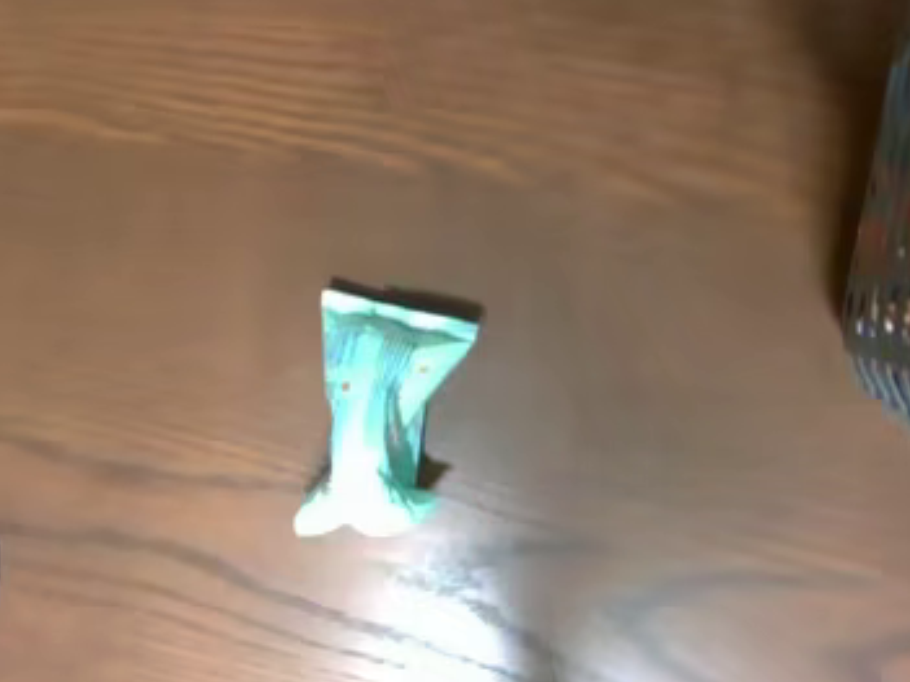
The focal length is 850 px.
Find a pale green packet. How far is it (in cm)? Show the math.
Pixel: (397, 346)
Opposite edges: (371, 536), (400, 307)
Apparent size = √((400 − 371)² + (536 − 307)²) = 231 px
Physical size ≈ 12.0 cm
Depth = focal length × physical size / apparent size = 850 × 12.0 / 231 = 44.2 cm
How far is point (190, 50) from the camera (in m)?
0.514
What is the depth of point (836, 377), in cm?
42.7
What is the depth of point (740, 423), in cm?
43.4
